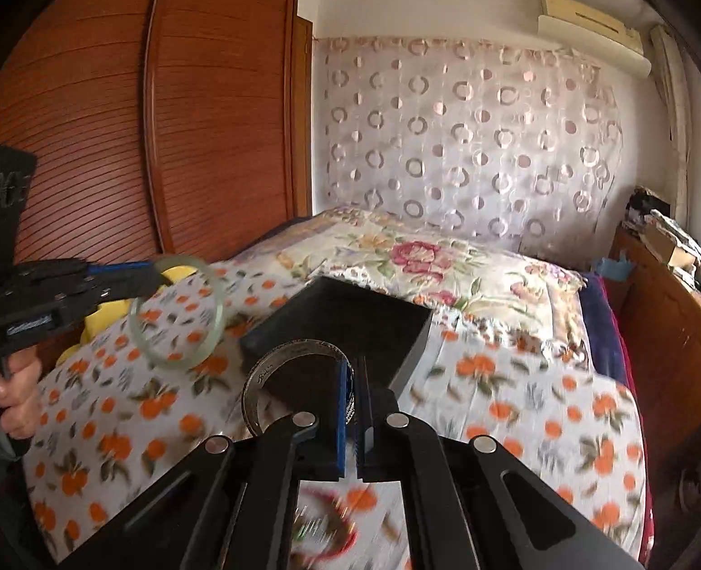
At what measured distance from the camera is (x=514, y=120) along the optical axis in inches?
54.29

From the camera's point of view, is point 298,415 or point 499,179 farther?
point 499,179

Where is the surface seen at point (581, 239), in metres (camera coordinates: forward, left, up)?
(1.467, -1.649, 0.342)

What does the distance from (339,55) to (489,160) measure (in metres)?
1.42

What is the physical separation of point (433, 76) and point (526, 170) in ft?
3.01

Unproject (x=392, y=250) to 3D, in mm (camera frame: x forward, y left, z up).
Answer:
(1159, -179, 146)

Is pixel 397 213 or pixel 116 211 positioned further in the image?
pixel 397 213

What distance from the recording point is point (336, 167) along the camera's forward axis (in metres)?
2.17

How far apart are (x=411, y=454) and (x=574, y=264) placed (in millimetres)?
2233

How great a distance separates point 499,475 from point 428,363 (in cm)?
21.9

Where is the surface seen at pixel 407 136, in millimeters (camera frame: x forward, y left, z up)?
(1804, -415, 1086)

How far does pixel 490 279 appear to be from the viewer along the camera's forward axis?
0.96 metres

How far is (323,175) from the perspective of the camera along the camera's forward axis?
2.25m

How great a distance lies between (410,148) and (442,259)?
3.842 feet

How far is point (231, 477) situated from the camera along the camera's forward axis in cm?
5.9

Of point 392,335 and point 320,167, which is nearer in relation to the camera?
point 392,335

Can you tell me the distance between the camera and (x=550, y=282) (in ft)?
3.13

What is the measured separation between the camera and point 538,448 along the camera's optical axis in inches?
6.57

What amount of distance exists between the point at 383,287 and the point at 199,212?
0.72 meters

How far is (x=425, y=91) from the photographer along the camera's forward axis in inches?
61.81

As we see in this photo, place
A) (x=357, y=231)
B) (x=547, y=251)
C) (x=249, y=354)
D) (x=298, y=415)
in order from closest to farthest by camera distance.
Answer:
(x=298, y=415)
(x=249, y=354)
(x=357, y=231)
(x=547, y=251)

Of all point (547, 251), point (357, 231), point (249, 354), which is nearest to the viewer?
point (249, 354)

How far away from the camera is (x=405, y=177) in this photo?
6.429ft
